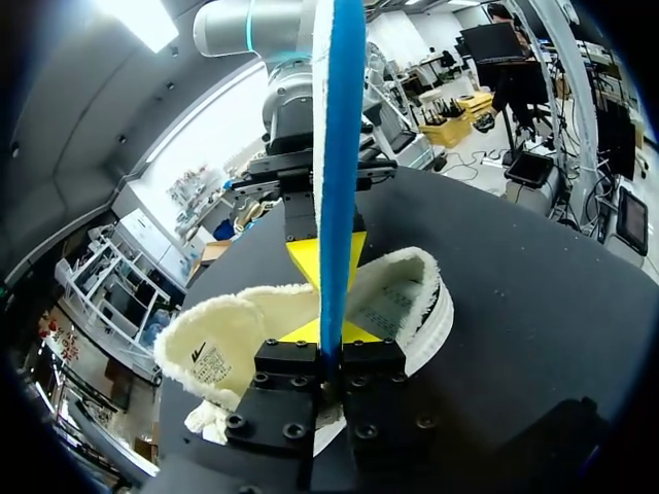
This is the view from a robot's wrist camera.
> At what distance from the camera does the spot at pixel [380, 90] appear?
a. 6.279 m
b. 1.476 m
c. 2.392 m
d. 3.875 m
b
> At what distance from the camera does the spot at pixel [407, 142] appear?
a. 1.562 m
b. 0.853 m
a
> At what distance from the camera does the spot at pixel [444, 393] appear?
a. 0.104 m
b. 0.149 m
a
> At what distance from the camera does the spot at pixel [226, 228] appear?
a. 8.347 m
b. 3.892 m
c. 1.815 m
b
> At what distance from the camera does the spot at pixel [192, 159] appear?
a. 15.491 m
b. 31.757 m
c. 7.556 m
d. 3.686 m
d
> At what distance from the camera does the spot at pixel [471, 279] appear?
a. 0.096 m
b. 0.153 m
b
